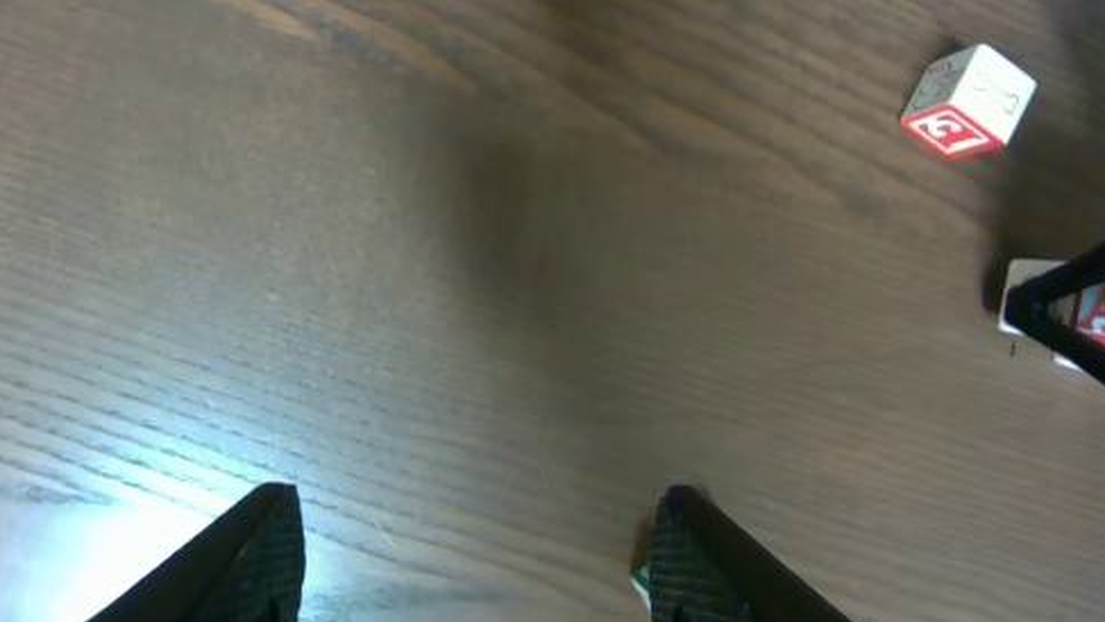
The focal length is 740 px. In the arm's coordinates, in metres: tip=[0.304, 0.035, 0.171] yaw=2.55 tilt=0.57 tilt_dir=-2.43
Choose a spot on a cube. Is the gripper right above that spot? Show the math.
Cube: pixel (972, 94)
Going straight down, the gripper lands at: (384, 399)
Error right in the picture ≈ 0.224 m
Error up in the picture ≈ 0.119 m
Picture right, in the arm's axes = (cos(yaw), sin(yaw)) = (cos(2.55), sin(2.55)) = (-0.830, 0.558)
Picture up, in the arm's axes = (-sin(yaw), cos(yaw)) = (-0.558, -0.830)
Move = error right · picture right + error up · picture up = 0.224 · (-0.830, 0.558) + 0.119 · (-0.558, -0.830) = (-0.252, 0.026) m
New position = tip + move = (0.304, 0.035) + (-0.252, 0.026) = (0.052, 0.061) m
Distance to move = √((-0.252)² + 0.026²) = 0.253 m
Lined up (within 0.02 m)? 0.253 ≥ 0.02, so no
